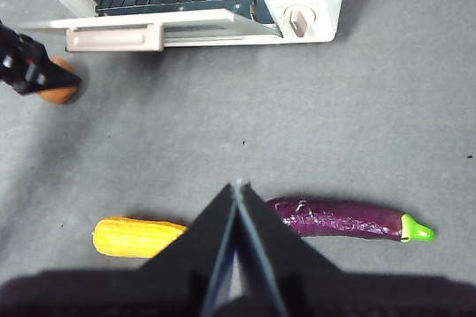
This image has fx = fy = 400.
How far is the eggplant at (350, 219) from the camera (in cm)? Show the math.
True size ≈ 3.2 cm
Edge pixels: (350, 236), (352, 202)
Apparent size = √((352 - 350)² + (236 - 202)²) = 34 px
Distance from the camera = focal length × true size / apparent size = 400 × 3.2 / 34 = 37.6 cm
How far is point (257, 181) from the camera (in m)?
0.474
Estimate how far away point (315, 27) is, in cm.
47.4
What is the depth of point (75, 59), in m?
0.691
